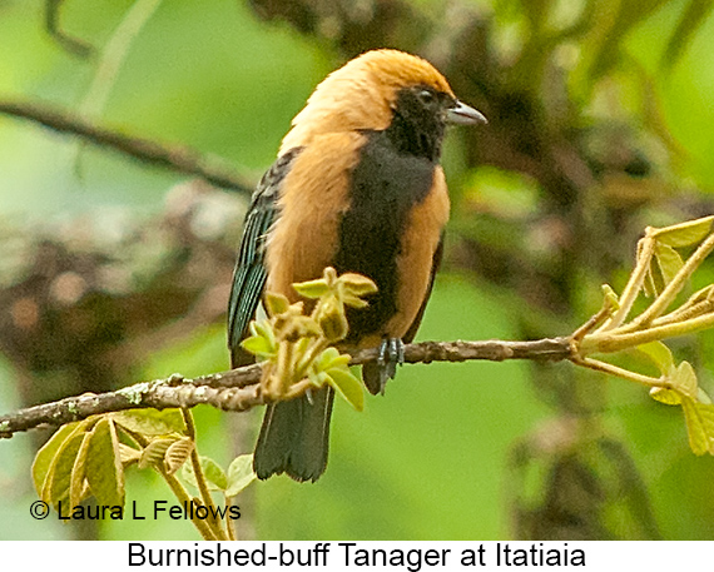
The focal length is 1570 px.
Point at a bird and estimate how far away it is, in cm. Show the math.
Location: (348, 225)
Edges: (277, 473), (401, 53)
Apparent size = √((401 - 277)² + (473 - 53)²) = 438 px
True size ≈ 14.4 cm
Distance from the camera = focal length × true size / apparent size = 1570 × 14.4 / 438 = 51.6 cm
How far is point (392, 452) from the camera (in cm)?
59.9
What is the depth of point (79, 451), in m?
0.383
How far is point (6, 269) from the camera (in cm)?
61.3
